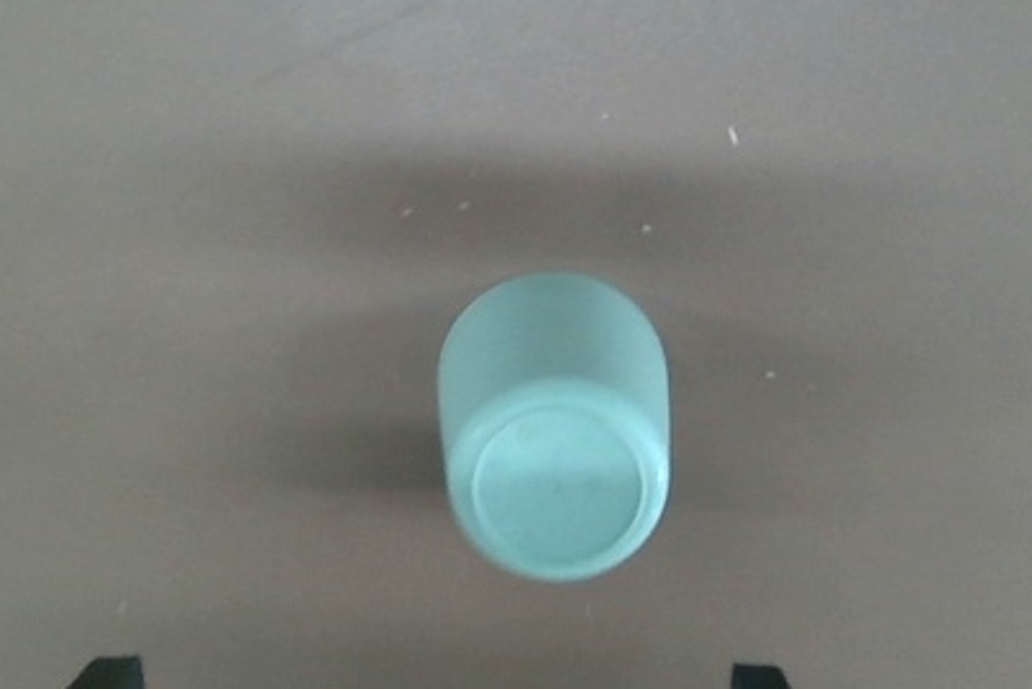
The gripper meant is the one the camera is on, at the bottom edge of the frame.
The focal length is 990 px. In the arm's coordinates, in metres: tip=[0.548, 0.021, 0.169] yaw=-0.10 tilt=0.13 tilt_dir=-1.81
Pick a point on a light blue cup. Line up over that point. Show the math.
Light blue cup: at (554, 426)
Where the gripper would land: (473, 474)
Error right in the image ≈ 0.021 m
Error up in the image ≈ 0.013 m
Image right, in the arm's axes = (cos(yaw), sin(yaw)) = (cos(-0.10), sin(-0.10)) = (0.995, -0.100)
Image up, in the arm's axes = (-sin(yaw), cos(yaw)) = (0.100, 0.995)
Move = error right × image right + error up × image up = 0.021 × (0.995, -0.100) + 0.013 × (0.100, 0.995) = (0.022, 0.011) m
Target = tip + move = (0.548, 0.021) + (0.022, 0.011) = (0.570, 0.032) m
Distance to move = √(0.022² + 0.011²) = 0.025 m
Lined up before moving (within 0.02 m)? 0.025 ≥ 0.02, so no
